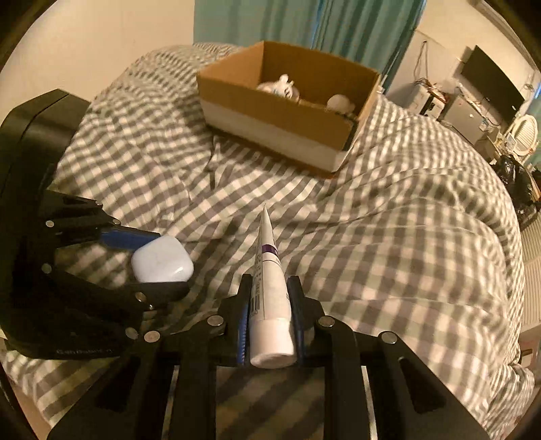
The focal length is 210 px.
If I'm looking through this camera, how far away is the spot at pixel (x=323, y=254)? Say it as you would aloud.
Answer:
One hundred sixty-eight millimetres
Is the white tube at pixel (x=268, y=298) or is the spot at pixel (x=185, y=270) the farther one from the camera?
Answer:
The spot at pixel (x=185, y=270)
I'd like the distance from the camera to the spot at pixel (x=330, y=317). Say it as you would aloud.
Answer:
Seventy-nine millimetres
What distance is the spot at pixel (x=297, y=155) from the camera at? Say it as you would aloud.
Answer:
Two hundred sixty-one millimetres
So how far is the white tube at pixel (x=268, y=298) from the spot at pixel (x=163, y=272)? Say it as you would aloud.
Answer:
Eighty-nine millimetres
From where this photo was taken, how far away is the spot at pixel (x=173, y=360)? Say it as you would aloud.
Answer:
Sixty-two millimetres
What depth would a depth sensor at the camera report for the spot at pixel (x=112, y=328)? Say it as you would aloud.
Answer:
Seventy-seven millimetres
